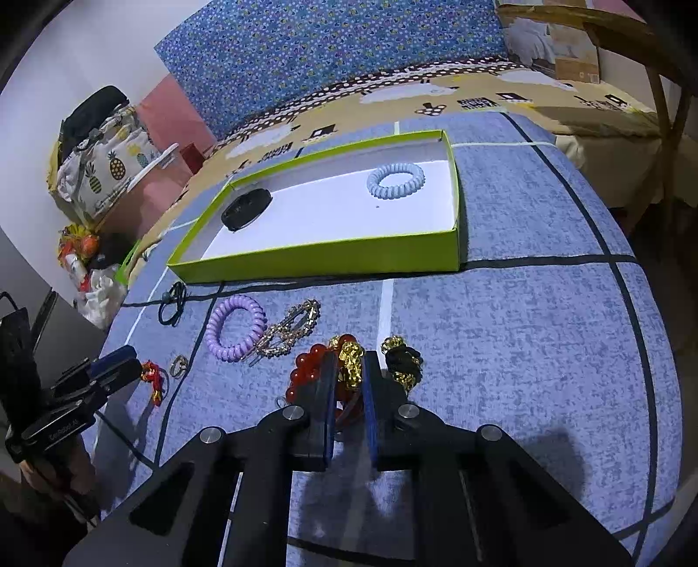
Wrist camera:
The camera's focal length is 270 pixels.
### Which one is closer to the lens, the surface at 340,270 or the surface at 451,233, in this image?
The surface at 451,233

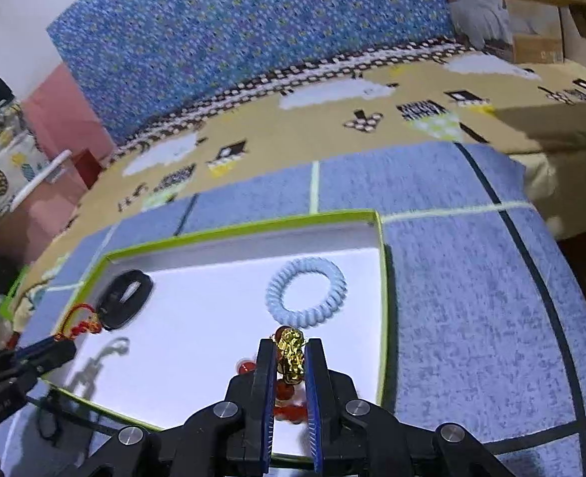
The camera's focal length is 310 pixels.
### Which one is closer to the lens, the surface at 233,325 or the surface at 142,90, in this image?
The surface at 233,325

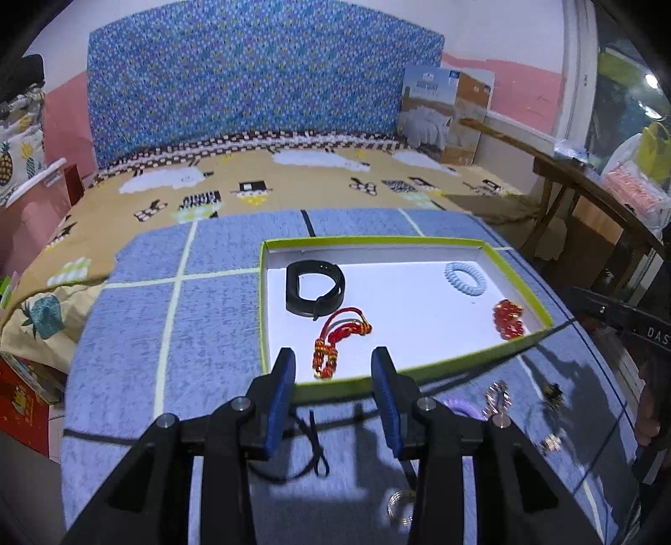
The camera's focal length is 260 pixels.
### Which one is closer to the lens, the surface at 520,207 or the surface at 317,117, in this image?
The surface at 520,207

